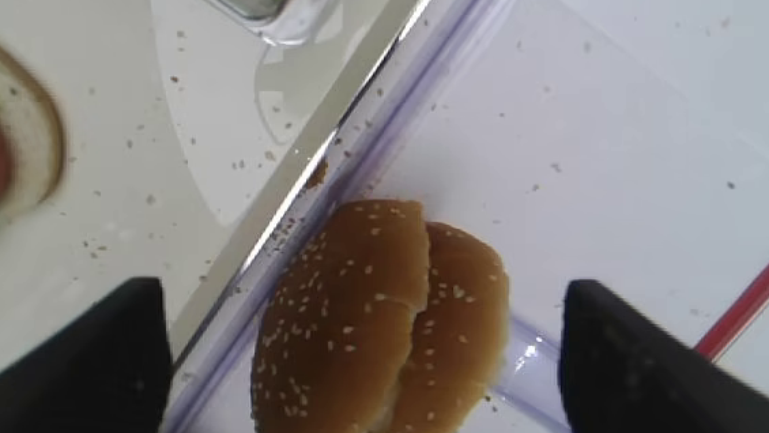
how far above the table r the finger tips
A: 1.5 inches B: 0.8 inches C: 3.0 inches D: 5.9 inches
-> D: 5.9 inches
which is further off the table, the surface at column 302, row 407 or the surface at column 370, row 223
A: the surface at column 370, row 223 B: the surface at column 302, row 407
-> B: the surface at column 302, row 407
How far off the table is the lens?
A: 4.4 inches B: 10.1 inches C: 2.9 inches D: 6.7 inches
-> B: 10.1 inches
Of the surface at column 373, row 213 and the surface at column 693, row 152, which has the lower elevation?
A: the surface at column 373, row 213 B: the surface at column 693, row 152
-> B: the surface at column 693, row 152
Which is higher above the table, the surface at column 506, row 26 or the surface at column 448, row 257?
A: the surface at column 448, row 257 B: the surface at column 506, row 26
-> A: the surface at column 448, row 257
